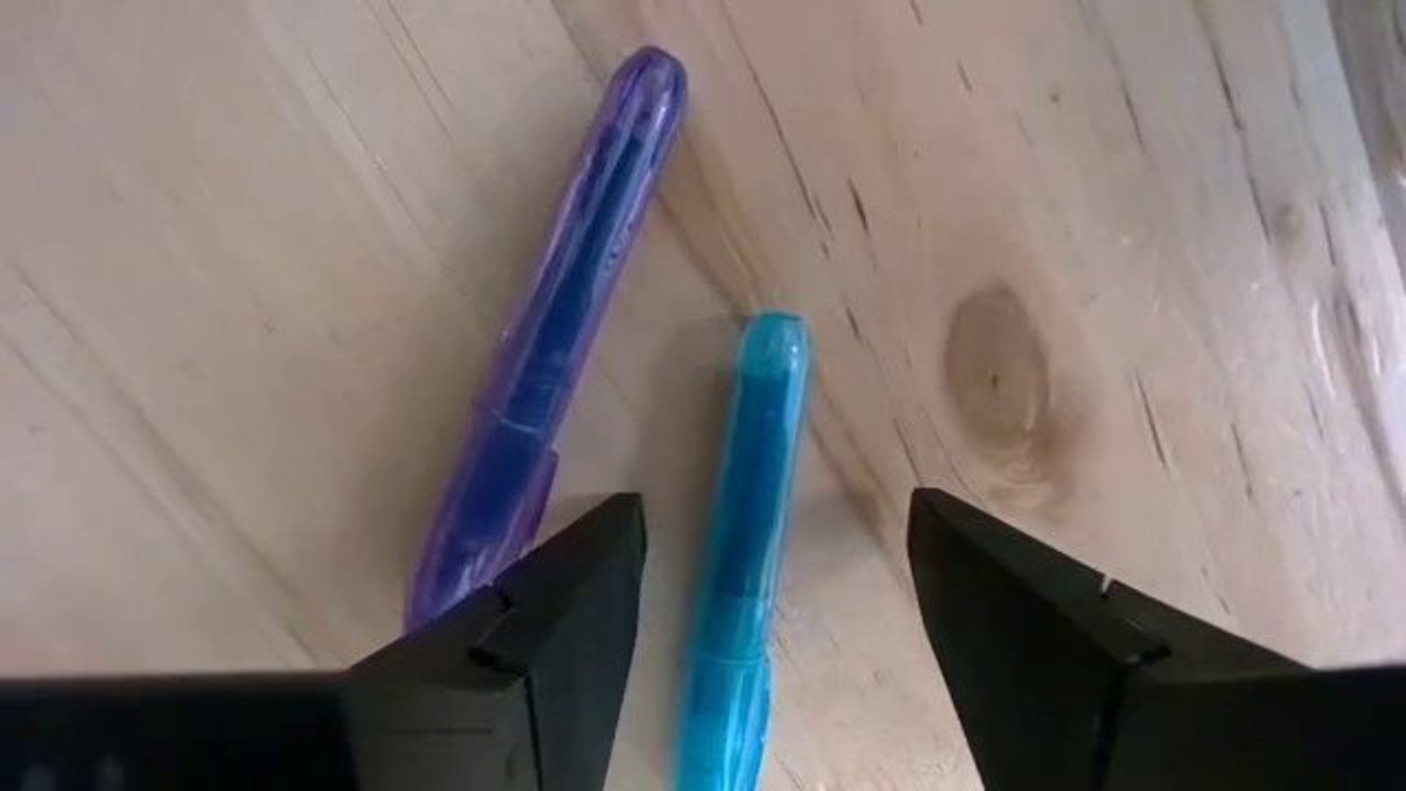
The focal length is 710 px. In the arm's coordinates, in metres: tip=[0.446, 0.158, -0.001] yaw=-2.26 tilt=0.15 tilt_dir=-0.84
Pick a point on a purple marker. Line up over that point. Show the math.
Purple marker: at (545, 341)
Where the gripper would land: (784, 514)
Error right in the image: about -0.034 m
Error up in the image: about 0.027 m
Image right, in the arm's axes = (cos(yaw), sin(yaw)) = (cos(-2.26), sin(-2.26)) = (-0.636, -0.772)
Image up, in the arm's axes = (-sin(yaw), cos(yaw)) = (0.772, -0.636)
Move = error right * image right + error up * image up = -0.034 * (-0.636, -0.772) + 0.027 * (0.772, -0.636) = (0.042, 0.009) m
New position = tip + move = (0.446, 0.158) + (0.042, 0.009) = (0.488, 0.167) m
Length of the move = sqrt(0.042^2 + 0.009^2) = 0.043 m
Lined up already (within 0.02 m)? 0.043 >= 0.02, so no
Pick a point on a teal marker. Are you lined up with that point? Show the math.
Teal marker: at (739, 528)
Where the gripper would land: (784, 514)
Error right in the image: about -0.007 m
Error up in the image: about -0.001 m
Image right, in the arm's axes = (cos(yaw), sin(yaw)) = (cos(-2.26), sin(-2.26)) = (-0.636, -0.772)
Image up, in the arm's axes = (-sin(yaw), cos(yaw)) = (0.772, -0.636)
Move = error right * image right + error up * image up = -0.007 * (-0.636, -0.772) + (-0.001) * (0.772, -0.636) = (0.004, 0.006) m
New position = tip + move = (0.446, 0.158) + (0.004, 0.006) = (0.450, 0.164) m
Length of the move = sqrt(0.004^2 + 0.006^2) = 0.007 m
Lined up (within 0.02 m)? 0.007 < 0.02, so yes
